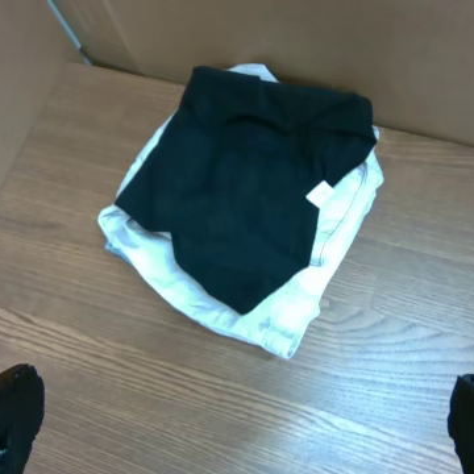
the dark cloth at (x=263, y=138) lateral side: right
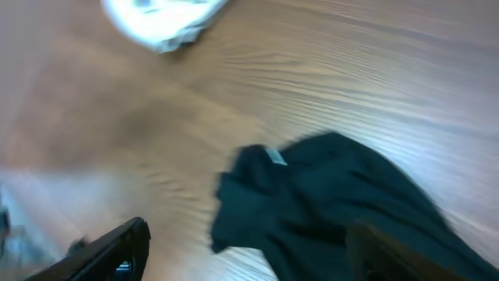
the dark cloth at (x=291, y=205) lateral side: right
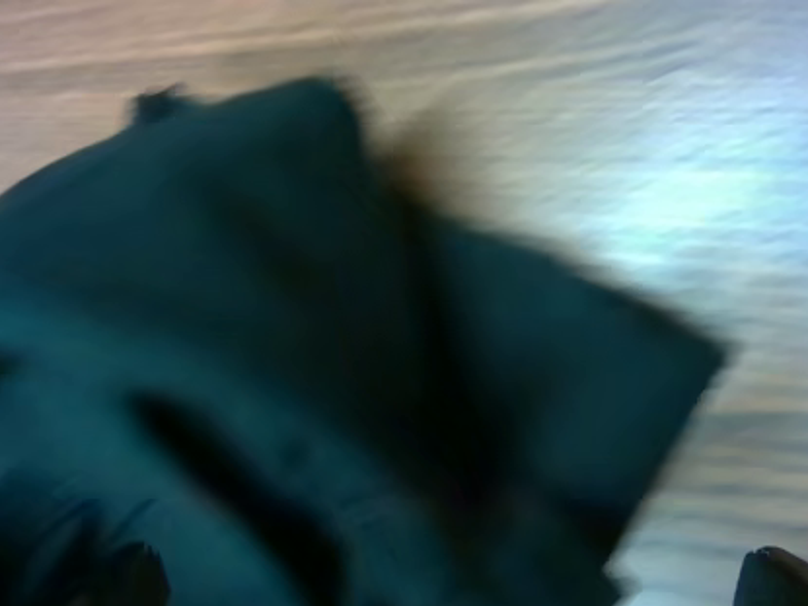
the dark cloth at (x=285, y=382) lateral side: left
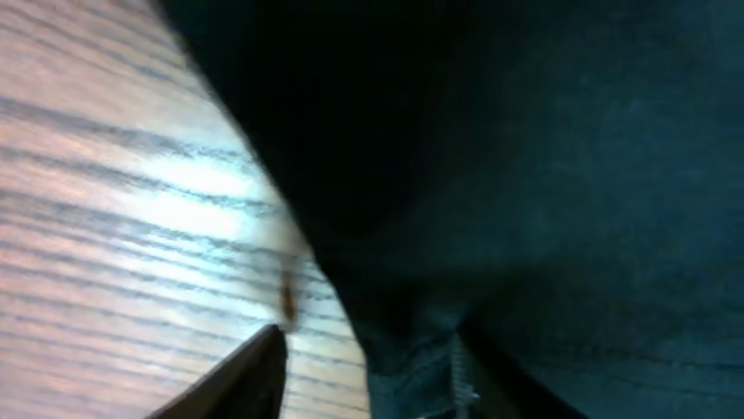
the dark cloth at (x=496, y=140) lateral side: right
